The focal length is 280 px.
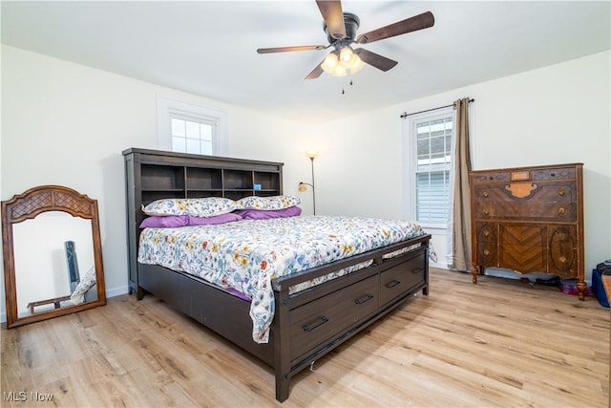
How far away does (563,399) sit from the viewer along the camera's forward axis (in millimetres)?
1386

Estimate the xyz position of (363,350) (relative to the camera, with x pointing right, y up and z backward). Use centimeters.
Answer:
(39, -98, -187)

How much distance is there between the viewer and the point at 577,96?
115 inches

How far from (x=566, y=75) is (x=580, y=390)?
308cm

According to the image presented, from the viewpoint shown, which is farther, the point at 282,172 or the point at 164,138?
the point at 282,172

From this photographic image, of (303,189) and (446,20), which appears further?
(303,189)

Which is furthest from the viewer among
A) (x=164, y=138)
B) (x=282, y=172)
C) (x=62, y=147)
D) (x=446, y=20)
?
(x=282, y=172)

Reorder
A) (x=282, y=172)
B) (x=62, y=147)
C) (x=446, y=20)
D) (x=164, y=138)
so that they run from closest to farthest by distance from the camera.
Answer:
1. (x=446, y=20)
2. (x=62, y=147)
3. (x=164, y=138)
4. (x=282, y=172)

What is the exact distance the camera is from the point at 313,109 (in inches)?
169

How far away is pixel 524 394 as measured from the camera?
1.43m

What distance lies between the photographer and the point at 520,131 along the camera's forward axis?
3238 millimetres

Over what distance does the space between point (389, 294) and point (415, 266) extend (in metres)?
0.56

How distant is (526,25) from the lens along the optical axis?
228cm

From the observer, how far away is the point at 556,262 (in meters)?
2.69

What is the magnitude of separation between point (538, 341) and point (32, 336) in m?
3.68

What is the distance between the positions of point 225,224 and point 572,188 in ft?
11.0

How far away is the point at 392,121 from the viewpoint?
4.20 meters

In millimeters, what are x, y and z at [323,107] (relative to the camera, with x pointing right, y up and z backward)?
(266, 1455, -4203)

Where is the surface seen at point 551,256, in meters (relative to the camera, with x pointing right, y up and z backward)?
(2.40, -0.51, -2.72)

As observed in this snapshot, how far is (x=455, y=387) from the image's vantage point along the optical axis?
1.49 meters

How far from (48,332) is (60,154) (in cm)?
161

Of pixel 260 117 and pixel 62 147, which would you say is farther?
pixel 260 117

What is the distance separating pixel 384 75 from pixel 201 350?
3165mm
